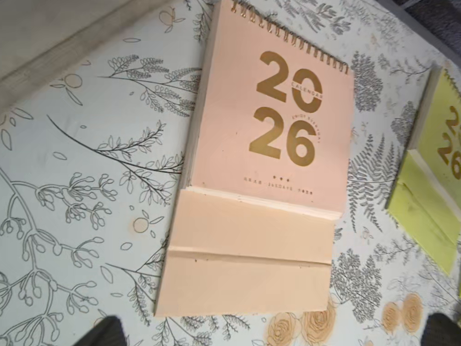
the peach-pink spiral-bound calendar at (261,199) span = 21 cm
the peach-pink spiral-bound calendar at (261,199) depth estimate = 24 cm
